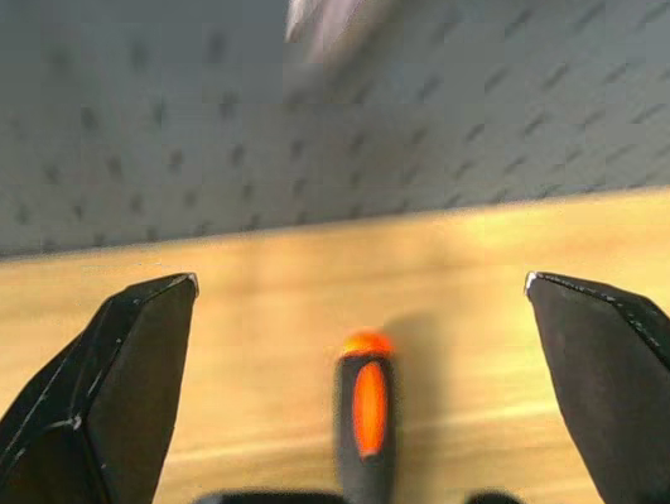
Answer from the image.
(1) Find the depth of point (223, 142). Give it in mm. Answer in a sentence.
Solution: The range from the camera to point (223, 142) is 192 mm.
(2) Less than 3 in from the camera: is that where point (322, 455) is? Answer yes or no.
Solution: No.
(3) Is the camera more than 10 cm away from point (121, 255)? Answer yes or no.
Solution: Yes.
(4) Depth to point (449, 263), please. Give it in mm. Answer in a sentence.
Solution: The depth of point (449, 263) is 259 mm.
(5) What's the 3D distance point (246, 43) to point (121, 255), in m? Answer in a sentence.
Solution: Measured point to point, point (246, 43) and point (121, 255) are 0.140 m apart.
